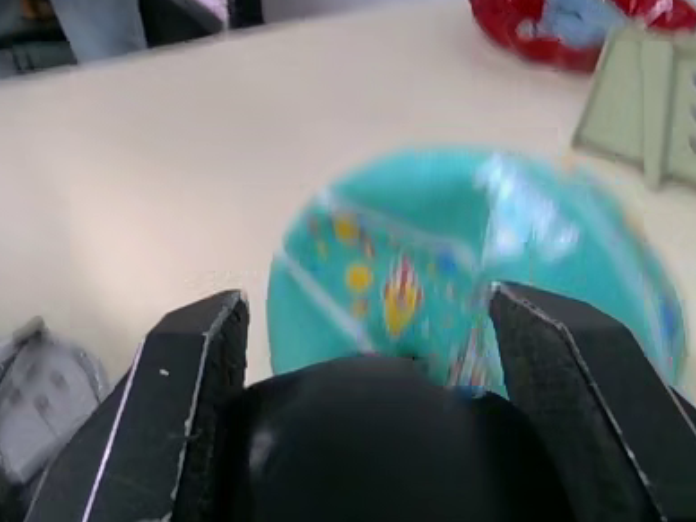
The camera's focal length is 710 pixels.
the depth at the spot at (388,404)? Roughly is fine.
8 cm
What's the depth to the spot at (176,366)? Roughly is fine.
7 cm
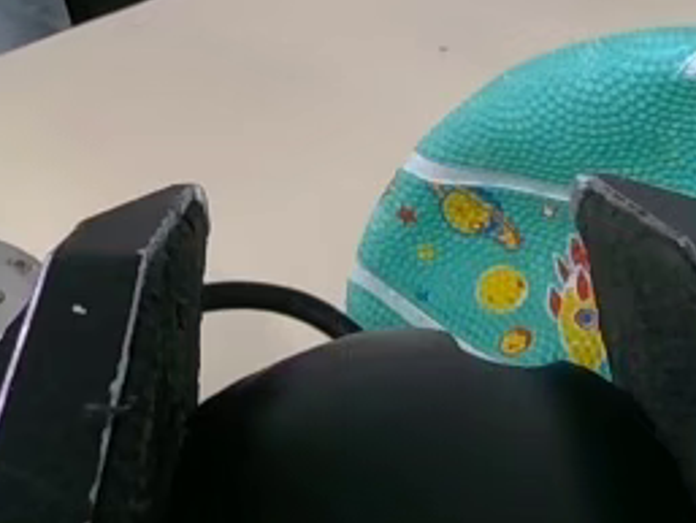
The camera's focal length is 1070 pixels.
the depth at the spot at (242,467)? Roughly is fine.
8 cm
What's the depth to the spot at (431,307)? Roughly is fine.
27 cm
